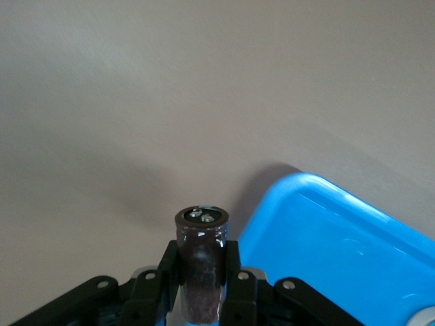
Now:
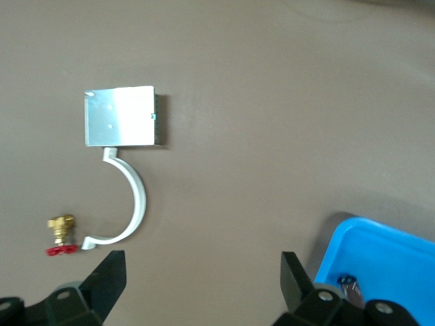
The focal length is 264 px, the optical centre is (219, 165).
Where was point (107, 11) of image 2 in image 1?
out of view
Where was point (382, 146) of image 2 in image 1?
[362, 66]
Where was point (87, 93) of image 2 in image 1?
out of view
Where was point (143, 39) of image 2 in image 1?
out of view
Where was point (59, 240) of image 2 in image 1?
out of view
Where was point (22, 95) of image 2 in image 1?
out of view
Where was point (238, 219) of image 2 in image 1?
[108, 155]
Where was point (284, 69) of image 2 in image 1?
out of view
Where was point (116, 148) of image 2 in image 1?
out of view
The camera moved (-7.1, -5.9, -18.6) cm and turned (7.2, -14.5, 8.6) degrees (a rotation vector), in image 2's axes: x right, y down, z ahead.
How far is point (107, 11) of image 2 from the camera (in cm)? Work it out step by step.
In image 1: out of view, so can't triangulate
Depth by eye ≈ 49.0 cm
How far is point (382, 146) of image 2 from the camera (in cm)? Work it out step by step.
In image 1: (362, 66)
Lens distortion: small
With the camera's turn undone = (362, 66) rotated by (-7.2, 14.5, -8.6) degrees = (436, 60)
Shift in y = 60 - 146 = -86 px
Pixels from centre = 60 - 165 = -105 px
Depth = (focal length × move down - pixels from centre × move ahead) / shift = (264 × (-5.9) - (-105) × (-18.6)) / (-86) = (-1557.6 - 1953) / (-86) = -3510.6 / (-86) = 40.8 cm
